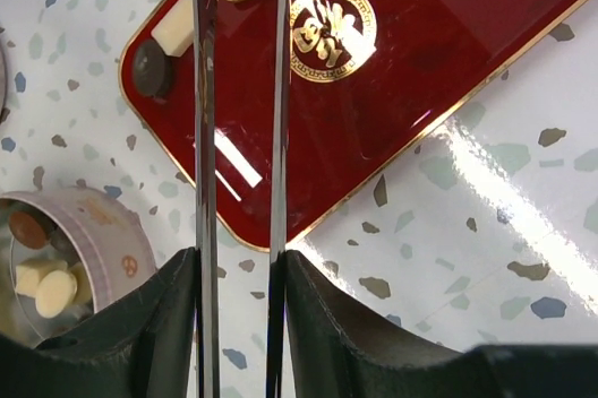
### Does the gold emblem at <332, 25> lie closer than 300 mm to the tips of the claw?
yes

